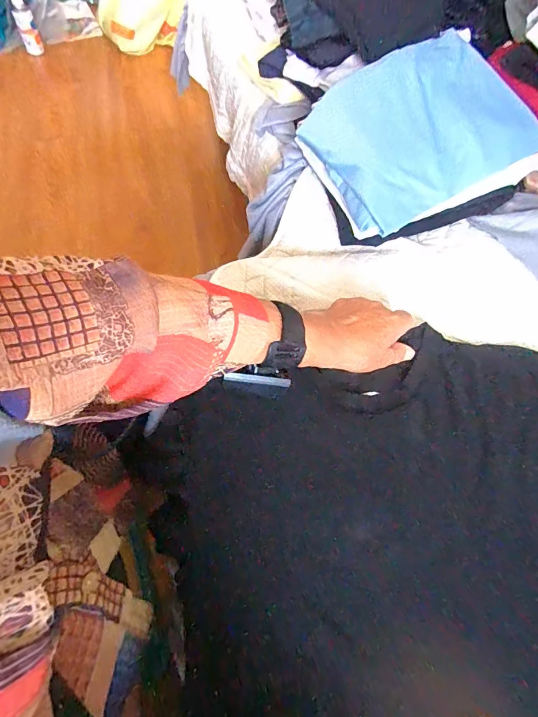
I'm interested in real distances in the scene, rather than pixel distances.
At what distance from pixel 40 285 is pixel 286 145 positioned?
521 mm

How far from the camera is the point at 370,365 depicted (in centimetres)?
39.0

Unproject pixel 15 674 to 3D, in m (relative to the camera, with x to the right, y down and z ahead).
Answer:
(-0.121, 0.149, 0.184)

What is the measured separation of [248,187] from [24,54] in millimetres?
1364

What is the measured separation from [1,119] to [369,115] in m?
1.313

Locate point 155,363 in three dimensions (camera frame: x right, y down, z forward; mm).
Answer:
(-80, 3, 267)

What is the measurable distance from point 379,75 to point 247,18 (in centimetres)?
45.1

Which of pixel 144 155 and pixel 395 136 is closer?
pixel 395 136

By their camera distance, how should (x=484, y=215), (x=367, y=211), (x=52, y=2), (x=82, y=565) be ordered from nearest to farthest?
(x=82, y=565), (x=367, y=211), (x=484, y=215), (x=52, y=2)

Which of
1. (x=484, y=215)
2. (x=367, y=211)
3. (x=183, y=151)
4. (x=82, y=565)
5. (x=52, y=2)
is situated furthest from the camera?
(x=52, y=2)

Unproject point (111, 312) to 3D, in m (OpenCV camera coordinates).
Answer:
(-0.093, -0.027, 0.219)

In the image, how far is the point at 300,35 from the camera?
0.584m

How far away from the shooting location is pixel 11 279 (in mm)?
189

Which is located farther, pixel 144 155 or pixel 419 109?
pixel 144 155

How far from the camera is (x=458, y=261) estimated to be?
51.1cm

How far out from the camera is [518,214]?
0.529 metres

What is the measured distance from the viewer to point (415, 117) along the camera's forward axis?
48.2cm

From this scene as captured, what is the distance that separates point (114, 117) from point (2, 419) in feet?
4.634

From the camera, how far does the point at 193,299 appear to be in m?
0.262

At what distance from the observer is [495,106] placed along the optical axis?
0.488 metres

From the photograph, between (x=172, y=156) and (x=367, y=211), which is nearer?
(x=367, y=211)

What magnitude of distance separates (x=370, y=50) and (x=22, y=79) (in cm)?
148.1

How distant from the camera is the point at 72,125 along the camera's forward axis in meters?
1.230
